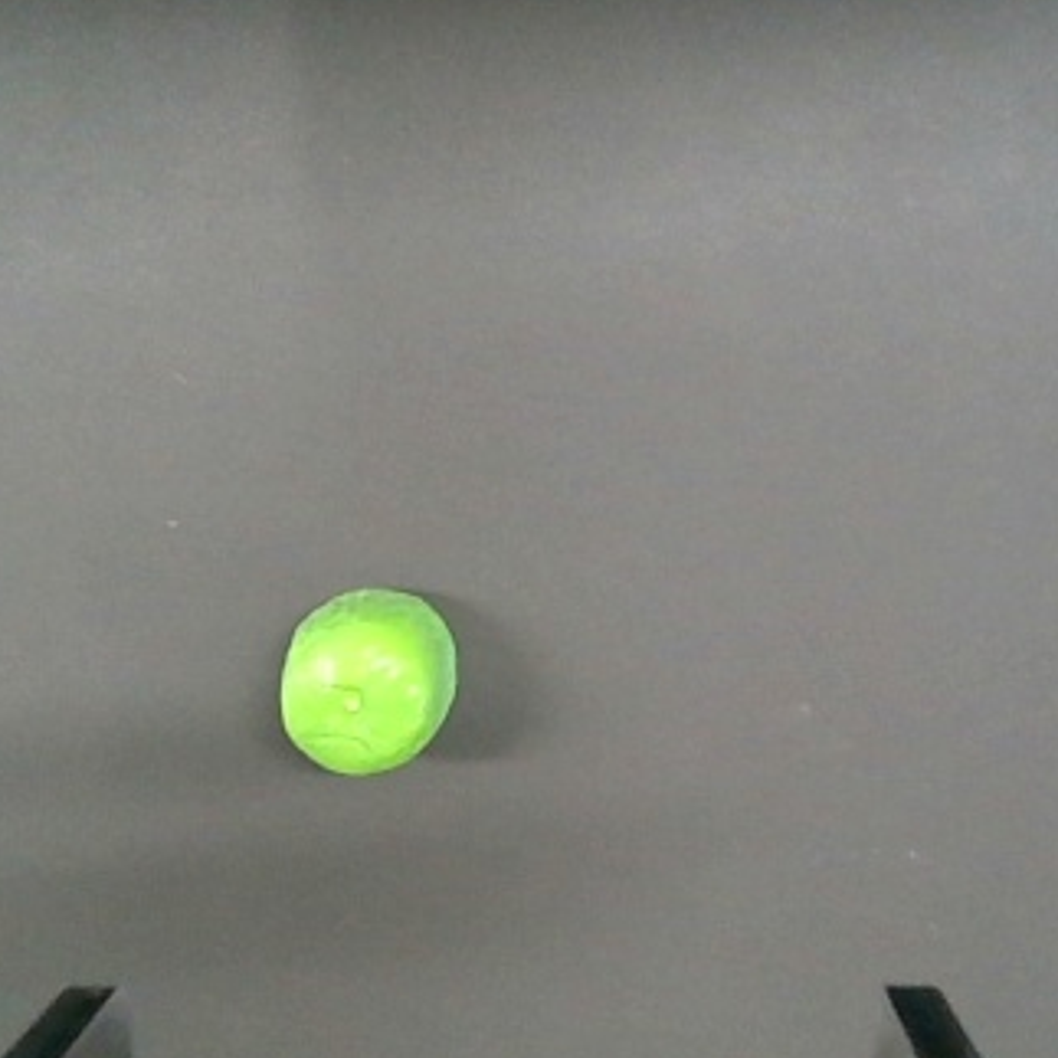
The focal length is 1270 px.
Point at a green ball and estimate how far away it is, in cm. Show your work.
Pixel: (375, 660)
Edge pixels: (368, 591), (368, 774)
Size in pixels = 774 - 591 = 183 px
Real size ~ 7.6 cm
Distance from the camera = focal length * real size / size in pixels = 1270 * 7.6 / 183 = 52.7 cm
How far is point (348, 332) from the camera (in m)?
0.545
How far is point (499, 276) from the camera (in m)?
0.541
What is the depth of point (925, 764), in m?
0.577
